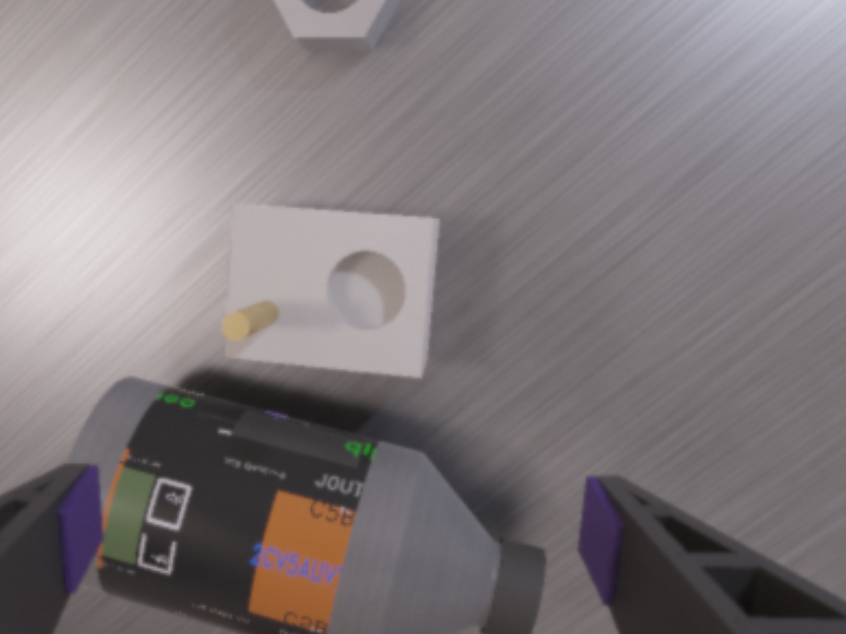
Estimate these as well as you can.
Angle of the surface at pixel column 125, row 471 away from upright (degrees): 61
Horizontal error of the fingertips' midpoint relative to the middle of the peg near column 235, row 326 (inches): 1.8
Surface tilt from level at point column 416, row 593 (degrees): 38
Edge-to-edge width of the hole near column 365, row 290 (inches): 1.0
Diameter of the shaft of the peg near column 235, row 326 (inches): 0.3
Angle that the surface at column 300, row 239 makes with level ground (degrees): 0
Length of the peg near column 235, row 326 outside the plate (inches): 1.3
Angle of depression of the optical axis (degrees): 83
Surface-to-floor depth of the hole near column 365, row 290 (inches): 0.4
